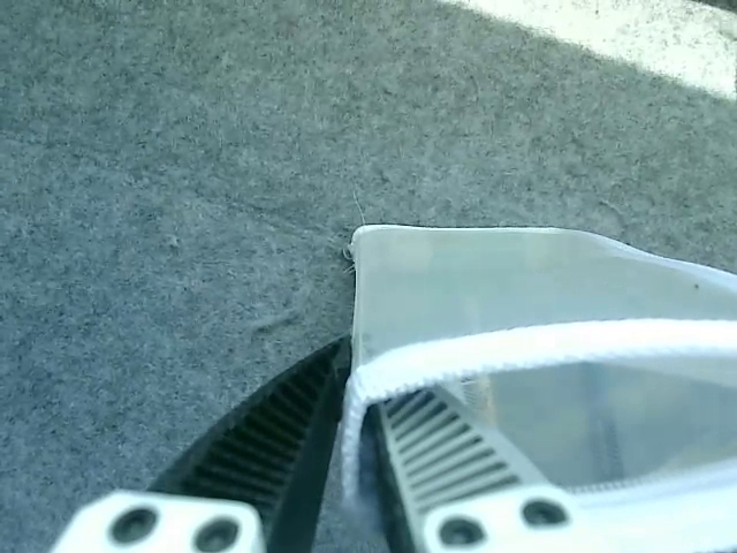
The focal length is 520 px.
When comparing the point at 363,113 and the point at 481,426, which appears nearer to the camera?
the point at 481,426

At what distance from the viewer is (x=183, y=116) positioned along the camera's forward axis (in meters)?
0.307

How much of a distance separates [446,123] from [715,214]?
0.159 metres

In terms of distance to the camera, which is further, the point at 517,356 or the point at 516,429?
the point at 516,429

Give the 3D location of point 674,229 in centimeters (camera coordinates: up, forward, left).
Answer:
(2.6, 29.2, -17.1)

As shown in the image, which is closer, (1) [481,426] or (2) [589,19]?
(1) [481,426]

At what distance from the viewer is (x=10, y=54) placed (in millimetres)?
314

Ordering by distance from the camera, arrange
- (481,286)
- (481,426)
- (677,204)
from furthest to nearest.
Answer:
(677,204), (481,286), (481,426)

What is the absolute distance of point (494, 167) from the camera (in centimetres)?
29.8

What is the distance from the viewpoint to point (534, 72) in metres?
0.302

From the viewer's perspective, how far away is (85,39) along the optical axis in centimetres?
31.3

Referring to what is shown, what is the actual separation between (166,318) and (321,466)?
0.716 feet

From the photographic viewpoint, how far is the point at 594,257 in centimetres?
28.2

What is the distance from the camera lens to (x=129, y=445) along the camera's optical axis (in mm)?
292

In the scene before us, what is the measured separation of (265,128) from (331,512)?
220mm

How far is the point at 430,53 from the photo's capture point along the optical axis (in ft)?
1.001

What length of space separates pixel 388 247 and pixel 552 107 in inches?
4.94

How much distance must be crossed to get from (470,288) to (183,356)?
0.165 meters

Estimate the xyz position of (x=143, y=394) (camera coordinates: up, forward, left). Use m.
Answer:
(-0.067, 0.295, 0.127)

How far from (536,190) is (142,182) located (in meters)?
0.227

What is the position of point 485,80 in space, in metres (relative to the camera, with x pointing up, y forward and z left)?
(0.114, 0.303, -0.068)

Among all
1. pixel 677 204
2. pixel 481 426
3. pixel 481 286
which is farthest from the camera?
pixel 677 204

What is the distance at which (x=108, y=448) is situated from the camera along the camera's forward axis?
29.2 centimetres
